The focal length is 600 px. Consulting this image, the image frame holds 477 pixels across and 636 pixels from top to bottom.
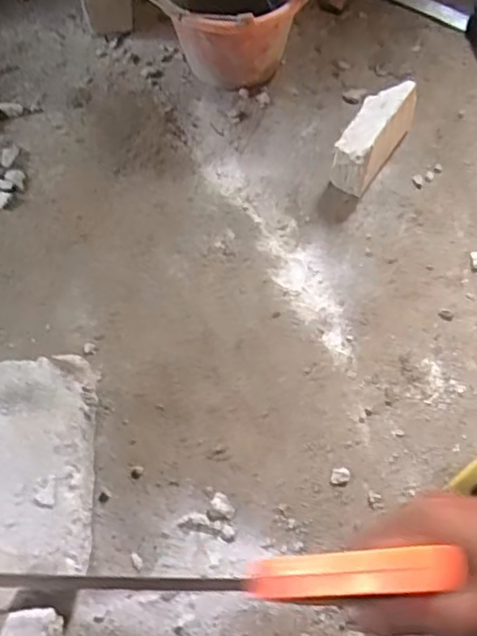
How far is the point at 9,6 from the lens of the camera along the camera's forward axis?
116.4 centimetres

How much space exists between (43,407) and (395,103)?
2.196 feet

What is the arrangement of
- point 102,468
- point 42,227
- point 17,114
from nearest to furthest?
point 102,468 < point 42,227 < point 17,114

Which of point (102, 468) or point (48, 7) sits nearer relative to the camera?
point (102, 468)

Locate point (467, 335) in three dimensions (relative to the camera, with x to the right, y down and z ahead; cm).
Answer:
(31.5, 2.3, 81.2)

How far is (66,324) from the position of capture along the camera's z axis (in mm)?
847

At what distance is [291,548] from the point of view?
69.4 cm

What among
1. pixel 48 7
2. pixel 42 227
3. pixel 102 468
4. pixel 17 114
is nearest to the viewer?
pixel 102 468

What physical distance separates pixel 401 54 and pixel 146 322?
67.3 cm

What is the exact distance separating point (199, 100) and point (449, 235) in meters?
0.480

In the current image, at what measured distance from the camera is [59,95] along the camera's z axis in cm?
105.2

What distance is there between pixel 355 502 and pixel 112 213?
1.813 ft

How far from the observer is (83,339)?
0.835 meters

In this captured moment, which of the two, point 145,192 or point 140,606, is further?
point 145,192

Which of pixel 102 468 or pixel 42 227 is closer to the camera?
pixel 102 468

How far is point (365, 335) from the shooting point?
819mm

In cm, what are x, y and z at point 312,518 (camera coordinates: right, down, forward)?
(8.7, 23.6, 70.9)

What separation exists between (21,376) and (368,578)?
0.517 metres

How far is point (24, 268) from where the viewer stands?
2.925ft

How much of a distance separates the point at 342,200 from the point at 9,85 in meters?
0.619

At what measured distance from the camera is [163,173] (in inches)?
37.95

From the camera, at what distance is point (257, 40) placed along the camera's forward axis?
929mm

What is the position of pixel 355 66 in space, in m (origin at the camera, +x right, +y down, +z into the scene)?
(0.209, -0.448, 1.062)
